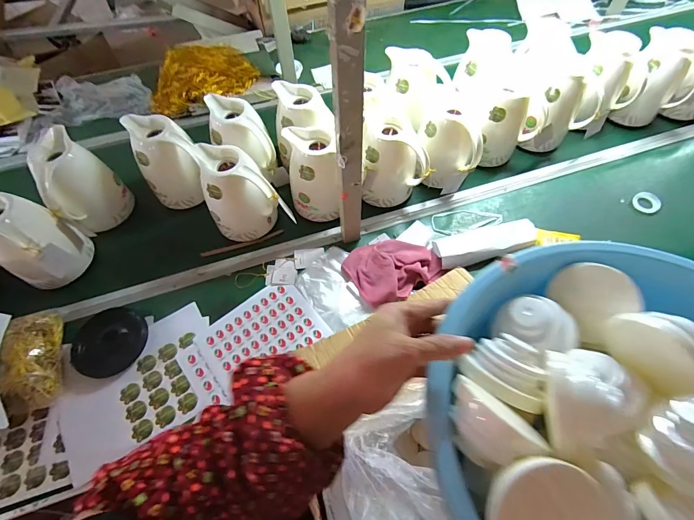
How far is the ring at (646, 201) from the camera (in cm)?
100.3
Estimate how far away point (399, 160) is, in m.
0.816
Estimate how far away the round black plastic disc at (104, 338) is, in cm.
72.2
